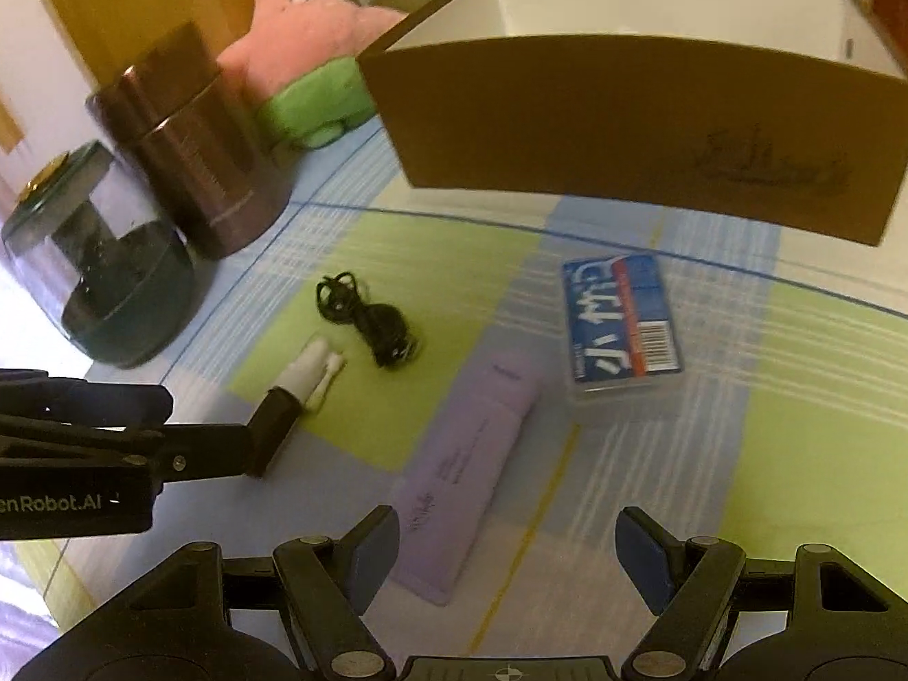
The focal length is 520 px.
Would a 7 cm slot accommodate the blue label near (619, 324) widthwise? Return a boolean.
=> true
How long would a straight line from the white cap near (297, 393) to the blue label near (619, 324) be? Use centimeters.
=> About 17 cm apart.
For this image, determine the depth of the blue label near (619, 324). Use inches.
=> About 9 in.
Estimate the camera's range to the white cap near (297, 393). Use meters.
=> 0.27 m from the camera.
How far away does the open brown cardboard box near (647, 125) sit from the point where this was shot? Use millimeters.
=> 253 mm, roughly.
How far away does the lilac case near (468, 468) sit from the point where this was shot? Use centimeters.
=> 21 cm, roughly.
